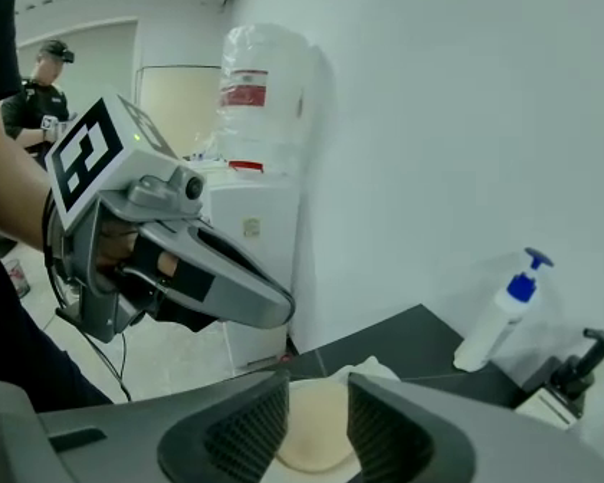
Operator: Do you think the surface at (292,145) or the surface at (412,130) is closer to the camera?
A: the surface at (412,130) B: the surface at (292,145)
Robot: A
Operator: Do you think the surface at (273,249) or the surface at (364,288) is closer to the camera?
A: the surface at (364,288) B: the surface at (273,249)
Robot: A
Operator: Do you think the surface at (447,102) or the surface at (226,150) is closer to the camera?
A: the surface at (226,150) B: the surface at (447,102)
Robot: B
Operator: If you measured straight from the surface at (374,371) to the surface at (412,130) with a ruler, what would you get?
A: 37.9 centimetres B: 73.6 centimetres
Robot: A
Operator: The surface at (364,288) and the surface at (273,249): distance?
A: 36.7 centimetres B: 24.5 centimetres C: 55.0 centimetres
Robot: A
